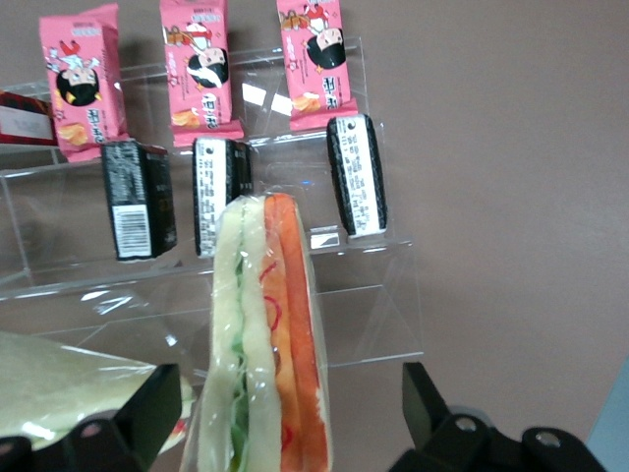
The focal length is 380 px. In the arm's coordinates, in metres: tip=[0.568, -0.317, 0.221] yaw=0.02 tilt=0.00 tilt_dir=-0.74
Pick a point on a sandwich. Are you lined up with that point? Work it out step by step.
Sandwich: at (270, 344)
Going straight down, the gripper lands at: (296, 356)
Error right in the image ≈ -0.011 m
Error up in the image ≈ 0.003 m
Image right, in the arm's axes = (cos(yaw), sin(yaw)) = (cos(0.02), sin(0.02)) = (1.000, 0.020)
Image up, in the arm's axes = (-sin(yaw), cos(yaw)) = (-0.020, 1.000)
Move = error right × image right + error up × image up = -0.011 × (1.000, 0.020) + 0.003 × (-0.020, 1.000) = (-0.011, 0.003) m
Target = tip + move = (0.568, -0.317) + (-0.011, 0.003) = (0.557, -0.314) m
Length of the move = √((-0.011)² + 0.003²) = 0.011 m
Lined up (within 0.02 m)? 0.011 < 0.02, so yes
